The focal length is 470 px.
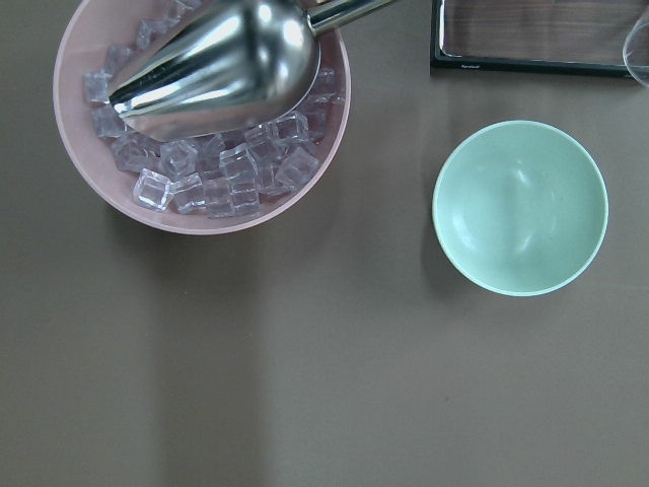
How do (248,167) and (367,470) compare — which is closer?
(248,167)

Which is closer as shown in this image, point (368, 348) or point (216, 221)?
point (216, 221)

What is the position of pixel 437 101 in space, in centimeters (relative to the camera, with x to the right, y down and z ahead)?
(9.8, -12.3, 41.3)

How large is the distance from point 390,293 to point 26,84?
0.364 m

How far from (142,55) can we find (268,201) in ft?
0.432

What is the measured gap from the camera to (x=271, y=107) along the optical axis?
1.045 ft

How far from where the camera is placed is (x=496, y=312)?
0.407 metres

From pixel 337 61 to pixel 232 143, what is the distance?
3.77 inches

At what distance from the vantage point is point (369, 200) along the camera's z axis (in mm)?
408

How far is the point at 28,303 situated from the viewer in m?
0.399

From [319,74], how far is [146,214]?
159 millimetres

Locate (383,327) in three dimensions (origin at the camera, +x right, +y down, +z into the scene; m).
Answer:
(0.050, 0.074, 0.405)

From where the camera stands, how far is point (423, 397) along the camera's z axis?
403 millimetres

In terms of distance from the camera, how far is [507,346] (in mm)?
406

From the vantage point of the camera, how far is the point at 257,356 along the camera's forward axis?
1.318 ft

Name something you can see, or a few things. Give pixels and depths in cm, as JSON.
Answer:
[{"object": "mint bowl", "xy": [520, 209], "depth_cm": 39.9}]

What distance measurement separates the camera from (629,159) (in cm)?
41.4

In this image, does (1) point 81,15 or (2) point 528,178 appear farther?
(2) point 528,178
